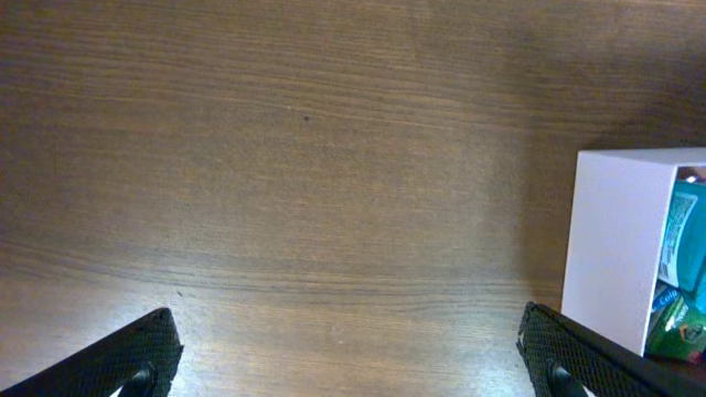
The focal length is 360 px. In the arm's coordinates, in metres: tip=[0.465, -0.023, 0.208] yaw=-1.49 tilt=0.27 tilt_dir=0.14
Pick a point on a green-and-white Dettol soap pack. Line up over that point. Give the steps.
Green-and-white Dettol soap pack: at (682, 266)
Going straight down, the gripper lands at: (358, 191)
Error right in the picture ≈ 0.195 m
Error up in the picture ≈ -0.026 m
Picture right, in the arm's axes = (cos(yaw), sin(yaw)) = (cos(-1.49), sin(-1.49)) = (0.081, -0.997)
Picture up, in the arm's axes = (-sin(yaw), cos(yaw)) = (0.997, 0.081)
Move = error right × picture right + error up × picture up = 0.195 × (0.081, -0.997) + (-0.026) × (0.997, 0.081) = (-0.010, -0.197) m
New position = tip + move = (0.465, -0.023) + (-0.010, -0.197) = (0.455, -0.220) m
Distance to move = √((-0.010)² + (-0.197)²) = 0.197 m
Already lined up (within 0.02 m)? 0.197 ≥ 0.02, so no
